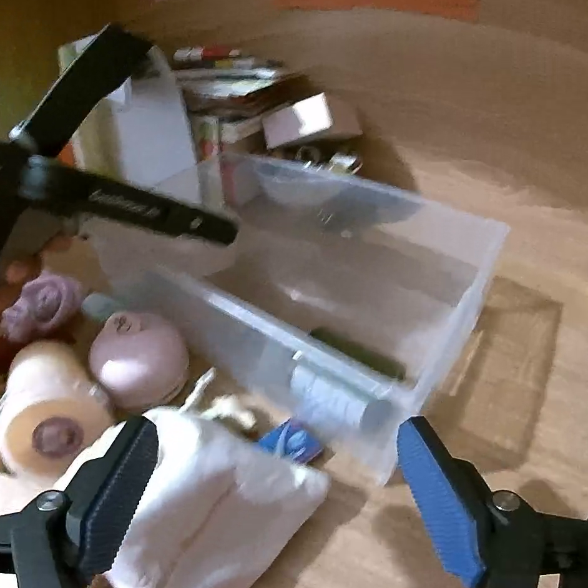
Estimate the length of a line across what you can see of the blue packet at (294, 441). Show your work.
Physical span: about 3.1 cm
Opposite edges: (269, 431), (322, 452)
Span in the image = sqrt((322 - 269)^2 + (452 - 431)^2) = 57 px
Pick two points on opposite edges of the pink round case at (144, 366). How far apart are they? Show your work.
Physical span: about 6.1 cm
Opposite edges: (109, 317), (170, 401)
Span in the image = sqrt((170 - 109)^2 + (401 - 317)^2) = 104 px
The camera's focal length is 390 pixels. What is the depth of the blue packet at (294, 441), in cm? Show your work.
Depth = focal length * physical span / span in the image = 390 * 3.1 / 57 = 21.2 cm
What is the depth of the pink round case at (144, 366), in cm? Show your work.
Depth = focal length * physical span / span in the image = 390 * 6.1 / 104 = 22.9 cm
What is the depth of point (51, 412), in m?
0.160
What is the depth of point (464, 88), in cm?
27.2
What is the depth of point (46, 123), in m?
0.142
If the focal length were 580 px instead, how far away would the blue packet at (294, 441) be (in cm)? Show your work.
Depth = focal length * physical span / span in the image = 580 * 3.1 / 57 = 31.5 cm
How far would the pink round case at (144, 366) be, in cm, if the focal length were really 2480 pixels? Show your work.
Depth = focal length * physical span / span in the image = 2480 * 6.1 / 104 = 145.5 cm
